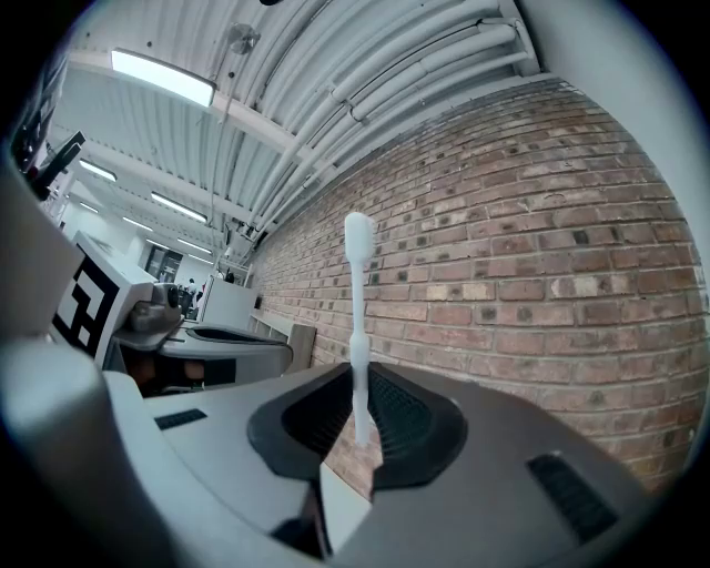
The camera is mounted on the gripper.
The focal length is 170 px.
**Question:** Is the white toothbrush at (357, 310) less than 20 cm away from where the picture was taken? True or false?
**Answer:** True

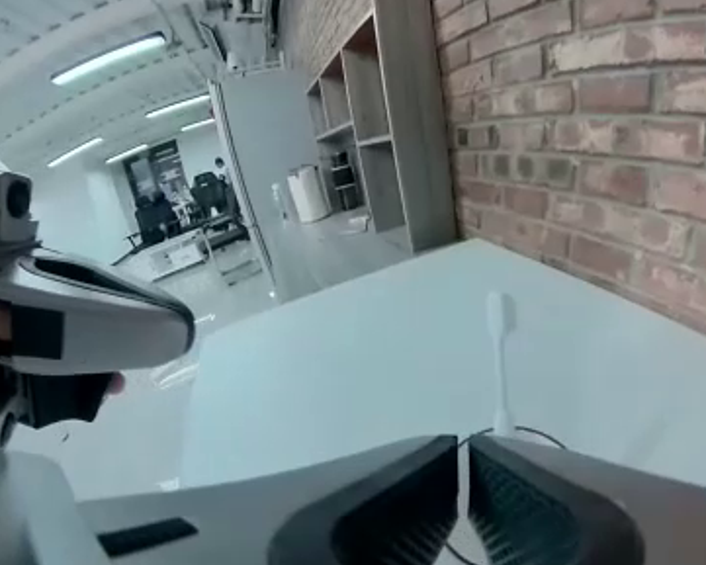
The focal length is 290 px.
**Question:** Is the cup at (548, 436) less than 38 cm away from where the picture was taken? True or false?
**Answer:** True

